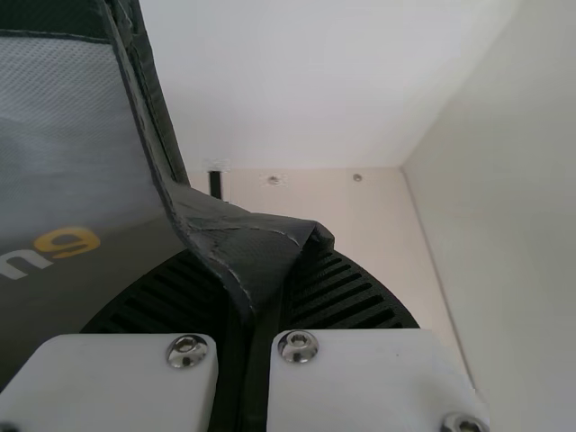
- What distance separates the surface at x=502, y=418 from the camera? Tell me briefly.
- Estimated at 40.8 cm.
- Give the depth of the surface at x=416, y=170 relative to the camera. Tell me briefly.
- About 56.5 cm.
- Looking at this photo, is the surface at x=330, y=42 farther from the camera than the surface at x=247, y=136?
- No
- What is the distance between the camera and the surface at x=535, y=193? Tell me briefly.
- 35.2 cm.
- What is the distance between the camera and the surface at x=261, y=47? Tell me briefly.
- It's about 36.9 cm away.
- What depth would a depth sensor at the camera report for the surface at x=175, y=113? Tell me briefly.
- That's 43.5 cm.
